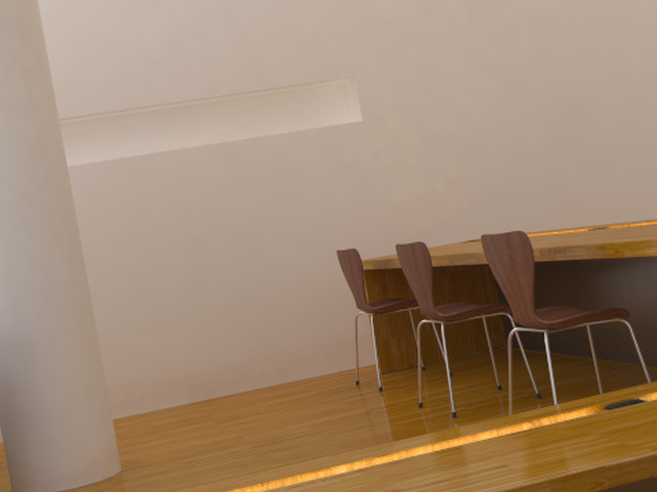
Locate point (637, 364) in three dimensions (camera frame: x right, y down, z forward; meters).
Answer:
(1.32, 0.51, 5.19)

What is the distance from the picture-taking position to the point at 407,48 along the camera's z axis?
706 centimetres

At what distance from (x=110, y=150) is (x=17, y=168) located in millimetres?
2199

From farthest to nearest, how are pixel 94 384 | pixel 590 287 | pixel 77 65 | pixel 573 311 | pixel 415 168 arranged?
pixel 415 168
pixel 77 65
pixel 590 287
pixel 94 384
pixel 573 311

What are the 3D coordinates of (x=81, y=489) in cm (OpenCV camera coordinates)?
(-93, 91, 460)

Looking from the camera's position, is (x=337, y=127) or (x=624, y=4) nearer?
(x=337, y=127)

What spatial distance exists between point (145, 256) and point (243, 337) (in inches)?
27.8

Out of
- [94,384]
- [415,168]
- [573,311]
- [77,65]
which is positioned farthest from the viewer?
[415,168]

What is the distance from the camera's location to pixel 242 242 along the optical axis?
22.3 ft

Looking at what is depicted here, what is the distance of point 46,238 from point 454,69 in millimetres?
3207

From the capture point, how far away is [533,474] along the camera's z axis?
98.0 inches

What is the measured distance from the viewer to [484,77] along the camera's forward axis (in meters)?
7.18

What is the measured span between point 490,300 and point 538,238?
153 cm

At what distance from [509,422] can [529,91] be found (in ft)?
14.5

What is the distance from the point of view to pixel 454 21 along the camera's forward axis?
23.4ft

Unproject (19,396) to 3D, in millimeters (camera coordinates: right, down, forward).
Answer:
(-1174, 572, 4669)

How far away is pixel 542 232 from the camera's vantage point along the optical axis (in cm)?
569

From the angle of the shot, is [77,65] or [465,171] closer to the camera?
[77,65]

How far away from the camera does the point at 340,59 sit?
6.96 m

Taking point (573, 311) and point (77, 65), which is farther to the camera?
point (77, 65)

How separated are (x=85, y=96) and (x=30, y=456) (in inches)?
99.2

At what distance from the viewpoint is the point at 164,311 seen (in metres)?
6.67

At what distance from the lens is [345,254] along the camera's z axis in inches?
234
